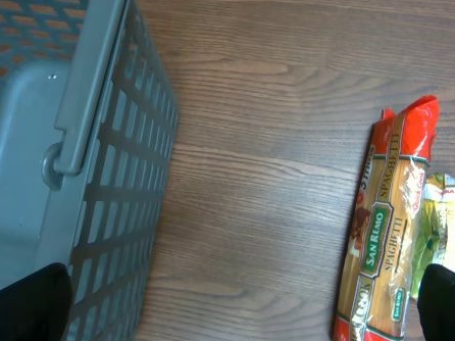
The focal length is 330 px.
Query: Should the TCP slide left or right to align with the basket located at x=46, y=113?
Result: To line up with the basket located at x=46, y=113, the gripper must shift left.
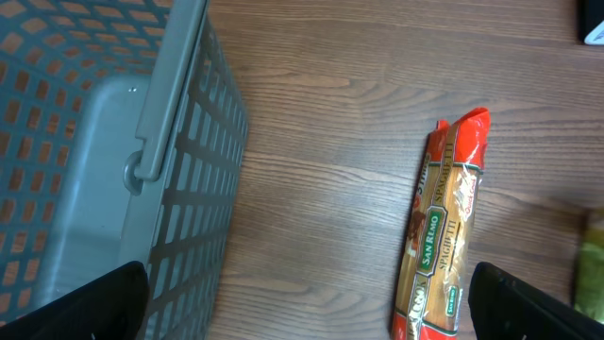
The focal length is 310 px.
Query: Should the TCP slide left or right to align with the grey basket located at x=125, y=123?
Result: To line up with the grey basket located at x=125, y=123, the gripper must shift left.
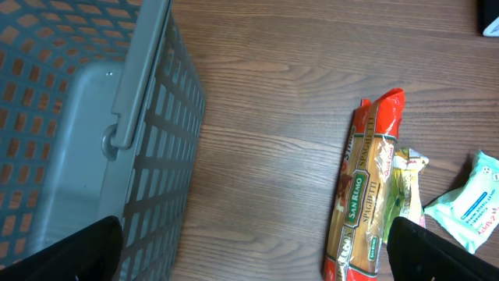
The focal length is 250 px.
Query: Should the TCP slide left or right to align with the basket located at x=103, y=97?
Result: To line up with the basket located at x=103, y=97, the gripper must shift left.
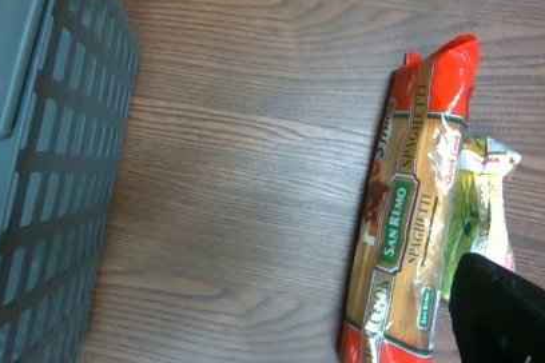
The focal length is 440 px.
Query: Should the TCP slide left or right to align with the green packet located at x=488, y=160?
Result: To line up with the green packet located at x=488, y=160, the gripper must shift right.
